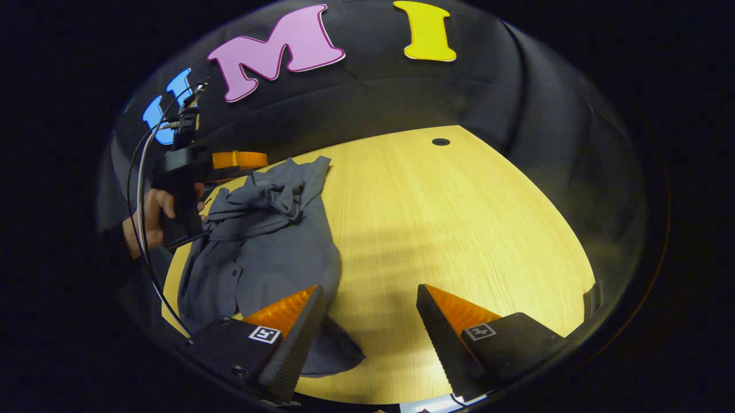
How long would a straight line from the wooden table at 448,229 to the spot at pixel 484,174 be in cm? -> 20.7 cm
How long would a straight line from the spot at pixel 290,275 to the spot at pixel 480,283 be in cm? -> 28.2 cm
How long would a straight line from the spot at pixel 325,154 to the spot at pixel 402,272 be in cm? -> 52.5 cm
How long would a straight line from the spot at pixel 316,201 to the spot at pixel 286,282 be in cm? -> 20.2 cm
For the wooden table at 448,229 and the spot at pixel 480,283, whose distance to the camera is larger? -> the wooden table at 448,229
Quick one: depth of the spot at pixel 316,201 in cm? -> 38.3 cm
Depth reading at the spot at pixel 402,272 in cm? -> 23.8 cm
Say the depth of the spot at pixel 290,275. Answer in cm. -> 26.1 cm
